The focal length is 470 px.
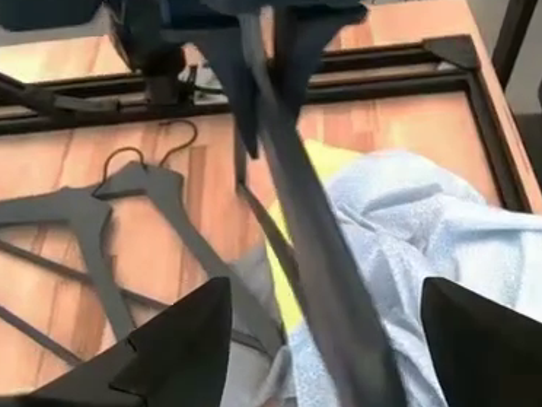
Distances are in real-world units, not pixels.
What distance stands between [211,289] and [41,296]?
0.458m

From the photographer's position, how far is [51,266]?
0.500m

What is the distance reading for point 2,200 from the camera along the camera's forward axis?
56.2 centimetres

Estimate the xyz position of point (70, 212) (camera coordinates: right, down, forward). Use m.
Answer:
(-0.219, 0.010, 0.522)

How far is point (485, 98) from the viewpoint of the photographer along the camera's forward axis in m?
0.548

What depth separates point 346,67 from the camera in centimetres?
61.1

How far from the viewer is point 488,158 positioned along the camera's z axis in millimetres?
513

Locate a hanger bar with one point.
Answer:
[319,291]

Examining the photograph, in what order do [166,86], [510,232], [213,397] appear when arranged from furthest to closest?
[166,86]
[510,232]
[213,397]

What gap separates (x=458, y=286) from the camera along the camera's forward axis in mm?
96

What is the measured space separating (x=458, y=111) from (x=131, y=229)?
0.402 metres

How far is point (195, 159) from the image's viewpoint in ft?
1.858

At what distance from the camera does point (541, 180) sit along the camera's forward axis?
4.141ft

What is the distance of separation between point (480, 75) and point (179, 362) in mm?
593

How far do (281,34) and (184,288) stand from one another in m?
0.328

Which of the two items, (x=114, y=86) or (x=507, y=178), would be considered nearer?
(x=507, y=178)

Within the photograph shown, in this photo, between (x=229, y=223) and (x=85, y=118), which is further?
(x=85, y=118)

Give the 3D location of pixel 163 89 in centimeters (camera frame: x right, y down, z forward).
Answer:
(-12.9, -13.7, 57.7)
